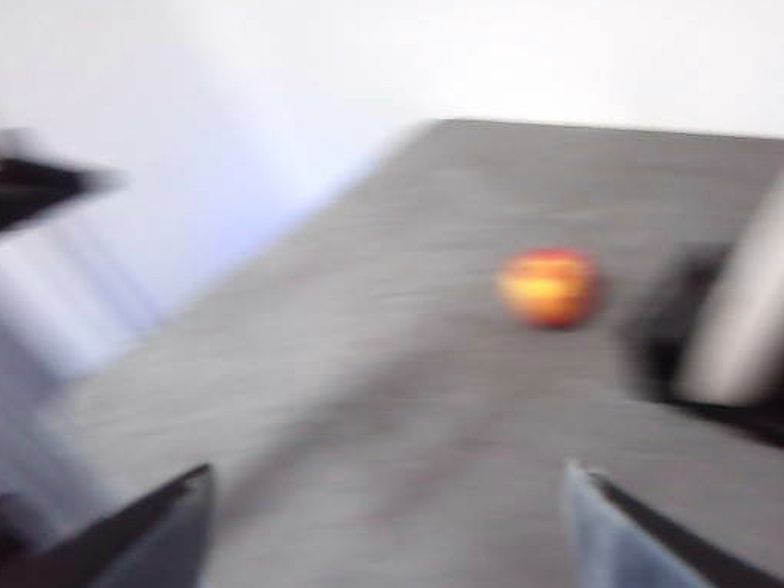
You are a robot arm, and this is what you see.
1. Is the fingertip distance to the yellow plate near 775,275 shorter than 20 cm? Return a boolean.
false
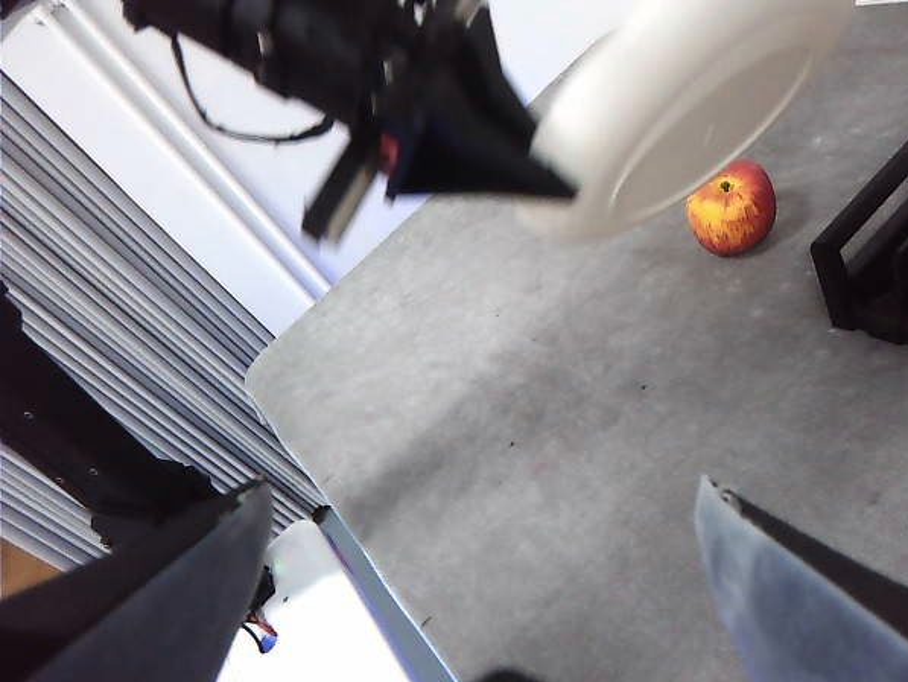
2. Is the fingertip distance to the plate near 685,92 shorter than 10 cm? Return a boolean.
false
